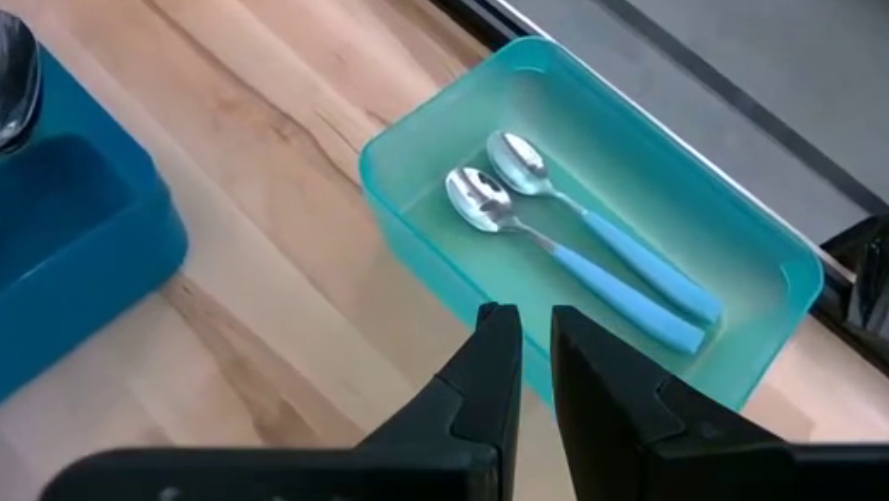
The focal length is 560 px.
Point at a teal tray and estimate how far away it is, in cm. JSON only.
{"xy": [753, 304], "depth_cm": 27.2}
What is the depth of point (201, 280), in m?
0.269
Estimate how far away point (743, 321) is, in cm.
27.6
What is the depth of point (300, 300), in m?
0.272
